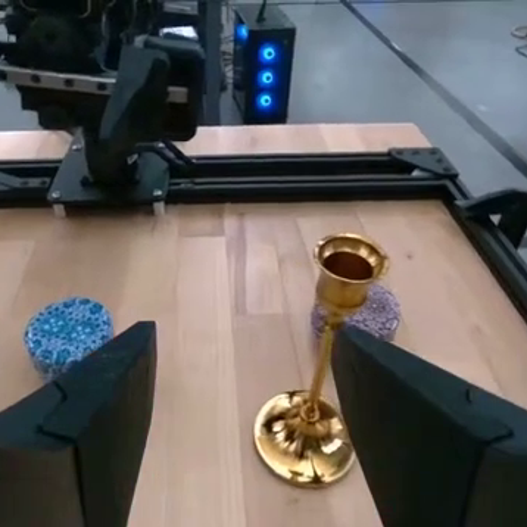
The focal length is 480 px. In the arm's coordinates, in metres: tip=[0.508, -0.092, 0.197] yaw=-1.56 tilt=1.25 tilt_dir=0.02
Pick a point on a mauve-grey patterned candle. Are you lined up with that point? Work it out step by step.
Mauve-grey patterned candle: pixel (376, 318)
Spot straight below the gripper: below the image
Offset right in the image ≈ 0.107 m
Offset up in the image ≈ 0.166 m
Image right, in the arm's axes = (cos(yaw), sin(yaw)) = (cos(-1.56), sin(-1.56)) = (0.011, -1.000)
Image up, in the arm's axes = (-sin(yaw), cos(yaw)) = (1.000, 0.011)
Move = offset right × image right + offset up × image up = 0.107 × (0.011, -1.000) + 0.166 × (1.000, 0.011) = (0.167, -0.105) m
New position = tip + move = (0.508, -0.092) + (0.167, -0.105) = (0.675, -0.197) m
Length of the move = √(0.167² + (-0.105)²) = 0.197 m
Lined up (within 0.02 m)? 0.197 ≥ 0.02, so no
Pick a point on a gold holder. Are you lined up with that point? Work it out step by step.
Gold holder: pixel (301, 434)
Spot straight below the gripper: below the image
Offset right in the image ≈ 0.046 m
Offset up in the image ≈ 0.096 m
Image right, in the arm's axes = (cos(yaw), sin(yaw)) = (cos(-1.56), sin(-1.56)) = (0.011, -1.000)
Image up, in the arm's axes = (-sin(yaw), cos(yaw)) = (1.000, 0.011)
Move = offset right × image right + offset up × image up = 0.046 × (0.011, -1.000) + 0.096 × (1.000, 0.011) = (0.097, -0.045) m
New position = tip + move = (0.508, -0.092) + (0.097, -0.045) = (0.605, -0.137) m
Length of the move = √(0.097² + (-0.045)²) = 0.107 m
Lined up (within 0.02 m)? 0.107 ≥ 0.02, so no
